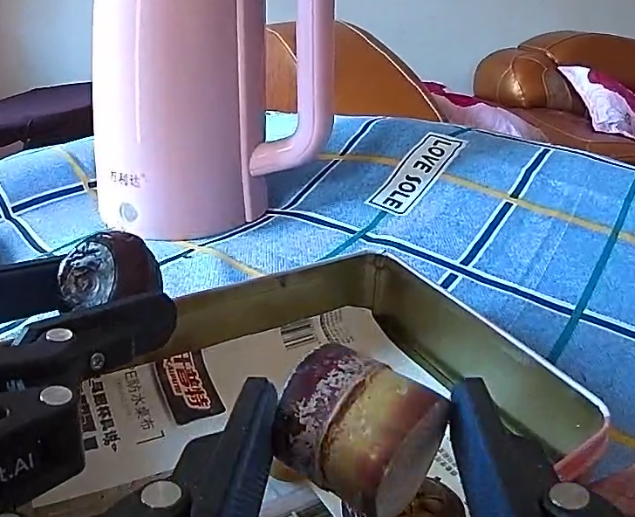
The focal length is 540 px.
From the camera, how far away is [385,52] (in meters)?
1.211

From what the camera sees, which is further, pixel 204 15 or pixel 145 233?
pixel 145 233

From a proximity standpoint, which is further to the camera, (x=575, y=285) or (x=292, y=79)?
(x=292, y=79)

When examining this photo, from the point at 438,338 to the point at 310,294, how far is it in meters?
0.065

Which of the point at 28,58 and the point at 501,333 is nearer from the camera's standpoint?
the point at 501,333

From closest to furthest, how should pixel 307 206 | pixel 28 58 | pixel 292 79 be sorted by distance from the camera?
1. pixel 307 206
2. pixel 292 79
3. pixel 28 58

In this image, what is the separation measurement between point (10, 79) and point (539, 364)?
2.351 m

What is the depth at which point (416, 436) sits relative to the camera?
10.5cm

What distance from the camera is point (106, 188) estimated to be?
1.242 ft

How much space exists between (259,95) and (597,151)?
1.737 meters

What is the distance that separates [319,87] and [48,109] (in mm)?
1622

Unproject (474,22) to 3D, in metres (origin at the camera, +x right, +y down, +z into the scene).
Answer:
(0.733, -1.132, 2.309)

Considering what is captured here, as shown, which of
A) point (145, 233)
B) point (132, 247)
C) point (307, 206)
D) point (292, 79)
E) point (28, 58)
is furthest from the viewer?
point (28, 58)

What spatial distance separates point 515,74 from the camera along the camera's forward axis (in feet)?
7.122

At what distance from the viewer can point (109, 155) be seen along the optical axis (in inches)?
14.41

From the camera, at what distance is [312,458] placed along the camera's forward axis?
0.344 feet

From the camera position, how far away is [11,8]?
70.07 inches

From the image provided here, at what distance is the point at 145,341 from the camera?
0.496 ft

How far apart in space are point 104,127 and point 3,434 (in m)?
0.326

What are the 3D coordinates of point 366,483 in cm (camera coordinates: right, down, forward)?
(0.9, 4.5, 10.1)

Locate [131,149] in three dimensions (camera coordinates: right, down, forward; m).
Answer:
(-0.131, -0.075, 0.354)

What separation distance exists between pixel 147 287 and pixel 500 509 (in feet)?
0.408

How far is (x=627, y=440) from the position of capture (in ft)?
0.661
